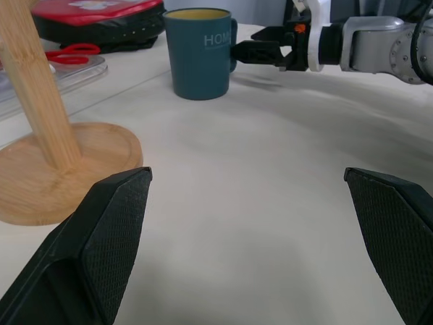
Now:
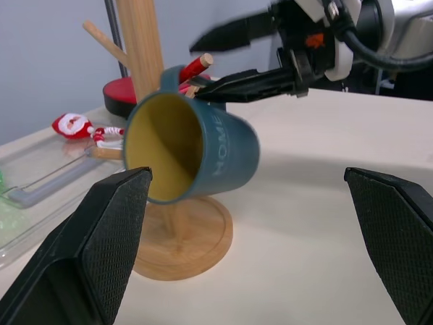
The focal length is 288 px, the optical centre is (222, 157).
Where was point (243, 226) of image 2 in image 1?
[156, 163]
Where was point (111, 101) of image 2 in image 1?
[40, 22]
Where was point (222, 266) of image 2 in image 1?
hidden
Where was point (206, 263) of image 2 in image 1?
hidden
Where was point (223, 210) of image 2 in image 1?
[131, 142]
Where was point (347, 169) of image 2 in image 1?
on the gripper
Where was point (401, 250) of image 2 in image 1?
on the gripper
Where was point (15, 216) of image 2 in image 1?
out of view
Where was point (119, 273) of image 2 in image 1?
on the gripper
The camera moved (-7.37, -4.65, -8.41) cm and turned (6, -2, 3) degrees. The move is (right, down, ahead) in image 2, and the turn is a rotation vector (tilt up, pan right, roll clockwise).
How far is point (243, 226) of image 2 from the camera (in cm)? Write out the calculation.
Match in image 1: (156, 163)
Lens distortion: small
Without the rotation = (156, 163) rotated by (-6, 2, -3) degrees = (167, 196)
Parallax in x = 167 - 243 = -76 px
Pixels from centre = 167 - 222 = -55 px
Depth = (focal length · move right - pixels from centre · move ahead) / parallax = (288 · (-7.37) - (-55) · (-8.41)) / (-76) = (-2122.56 - 462.55) / (-76) = -2585.11 / (-76) = 34.0 cm
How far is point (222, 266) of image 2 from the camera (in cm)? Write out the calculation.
Match in image 1: hidden, so can't triangulate
Estimated depth ≈ 29.3 cm
